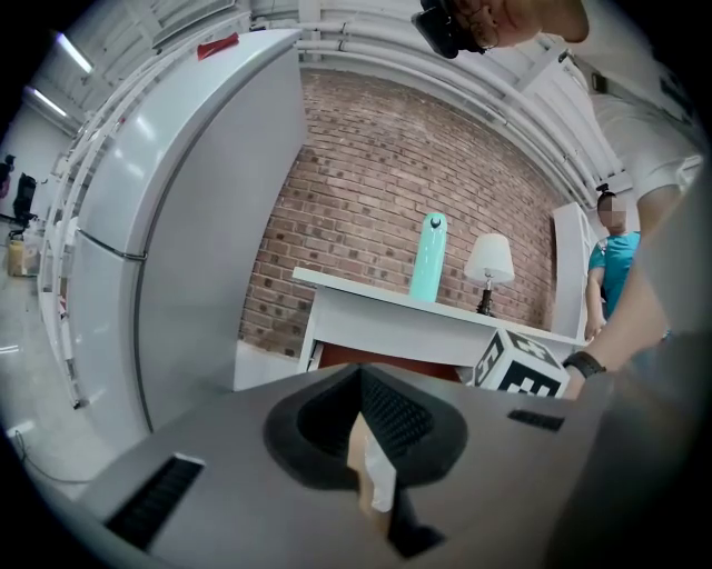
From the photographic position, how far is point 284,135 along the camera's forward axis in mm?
513

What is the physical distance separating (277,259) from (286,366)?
51.1 cm

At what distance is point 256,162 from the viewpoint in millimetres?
442

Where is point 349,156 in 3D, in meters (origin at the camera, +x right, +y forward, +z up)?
(-0.037, 0.798, 0.713)

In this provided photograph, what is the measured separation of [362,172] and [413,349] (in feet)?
2.951

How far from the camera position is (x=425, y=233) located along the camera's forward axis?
37.1 cm

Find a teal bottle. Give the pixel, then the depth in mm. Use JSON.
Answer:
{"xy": [428, 258], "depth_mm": 360}

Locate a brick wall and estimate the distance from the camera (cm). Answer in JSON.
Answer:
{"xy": [357, 199], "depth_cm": 79.4}

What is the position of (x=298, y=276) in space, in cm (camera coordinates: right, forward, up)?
(-6.4, 18.0, 0.9)

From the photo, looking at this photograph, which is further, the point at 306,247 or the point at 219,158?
the point at 306,247

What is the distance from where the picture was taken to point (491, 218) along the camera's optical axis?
88.9 centimetres

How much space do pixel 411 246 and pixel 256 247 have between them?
2.365 ft

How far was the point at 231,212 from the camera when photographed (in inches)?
16.76

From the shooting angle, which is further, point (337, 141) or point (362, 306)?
point (337, 141)

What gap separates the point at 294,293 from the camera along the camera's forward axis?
74.3cm

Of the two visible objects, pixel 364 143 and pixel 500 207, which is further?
pixel 500 207

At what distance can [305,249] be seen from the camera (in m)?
0.757

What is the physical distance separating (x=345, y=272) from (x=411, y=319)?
56.8 cm

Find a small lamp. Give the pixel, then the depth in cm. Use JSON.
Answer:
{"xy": [490, 262], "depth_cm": 53.1}

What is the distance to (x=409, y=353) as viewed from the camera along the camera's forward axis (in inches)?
9.34
